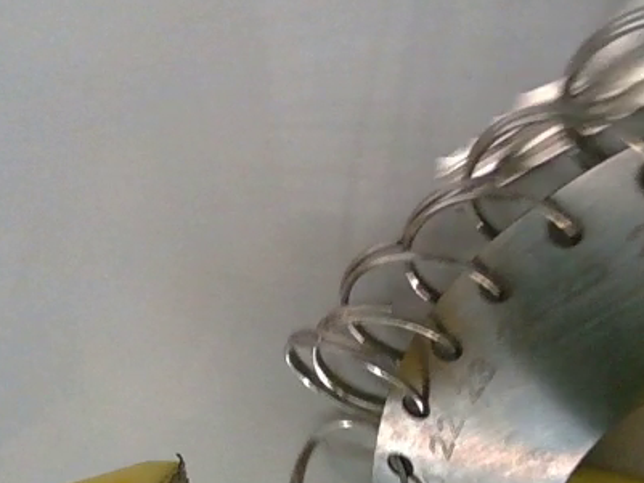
* **pixel [68, 174] distance from viewpoint:** 12.4 centimetres
* **farther item, pixel [460, 305] vs pixel [260, 349]:** pixel [260, 349]
* **pixel [558, 299] to pixel [48, 302] straight line:** 11.0 centimetres
* **3D distance between pixel [474, 284] and pixel [260, 349]:** 4.8 centimetres
* **closest between pixel [558, 299] and pixel [48, 302]:** pixel [558, 299]
* **far object pixel [309, 199] vs pixel [474, 284]:** pixel [309, 199]
* **pixel [309, 199] distance from pixel [68, 174]:** 5.4 centimetres
